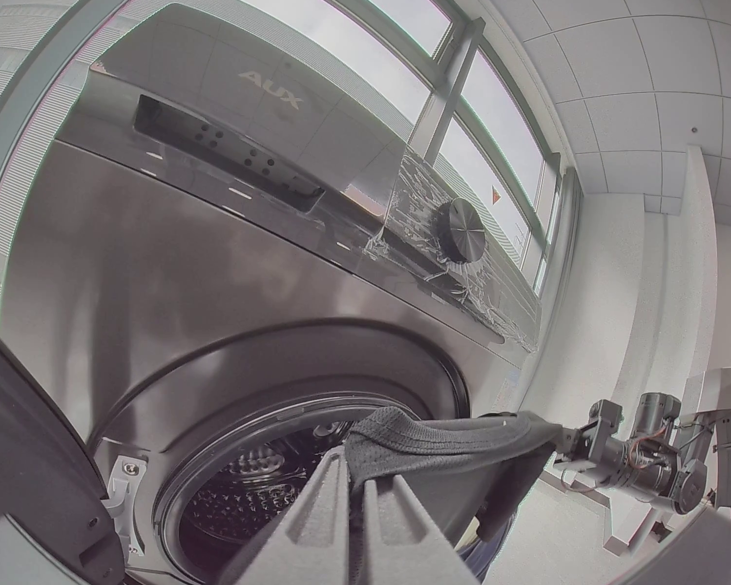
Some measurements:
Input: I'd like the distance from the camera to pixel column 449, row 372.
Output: Estimated at 25.8 cm.
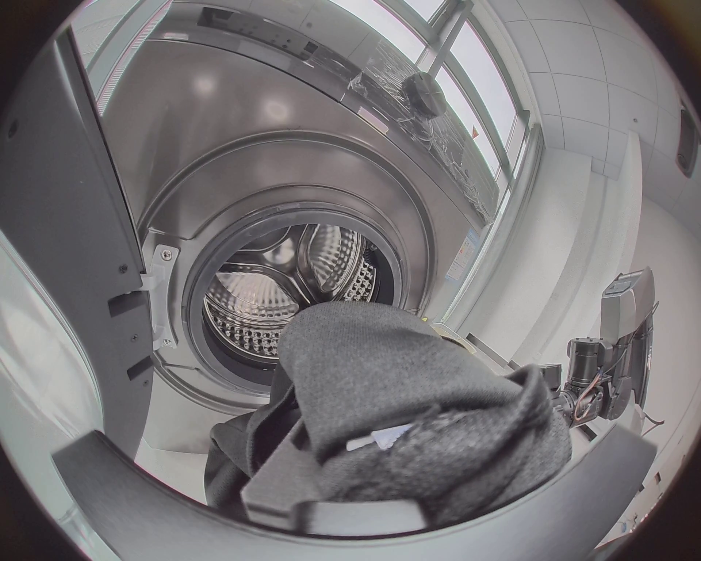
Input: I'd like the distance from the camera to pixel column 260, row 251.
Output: Estimated at 44.3 cm.
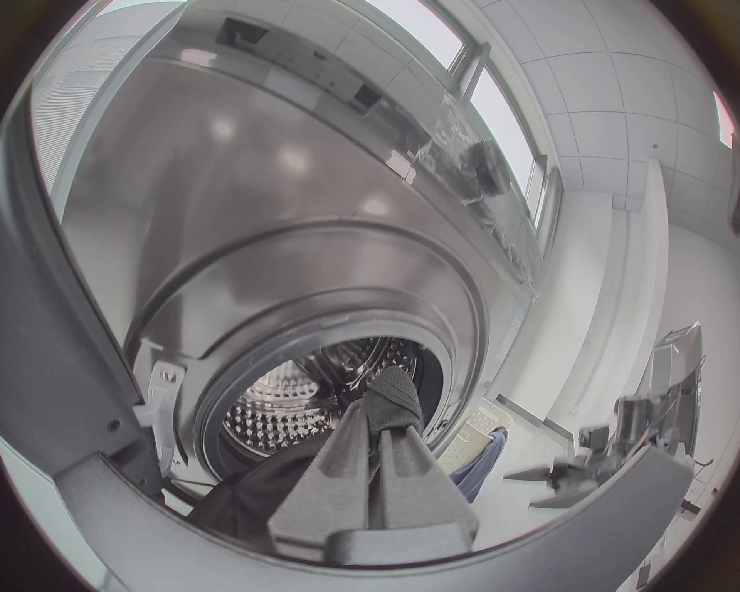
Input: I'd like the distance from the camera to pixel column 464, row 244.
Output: Estimated at 17.7 cm.
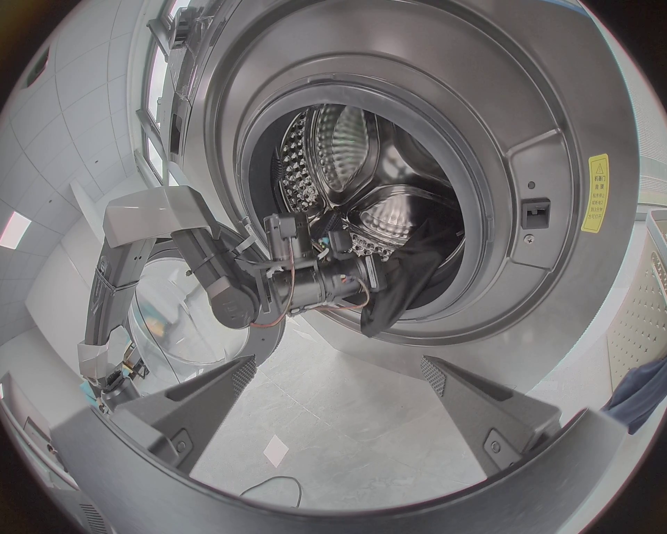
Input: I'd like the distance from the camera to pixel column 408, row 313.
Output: Estimated at 24.4 cm.
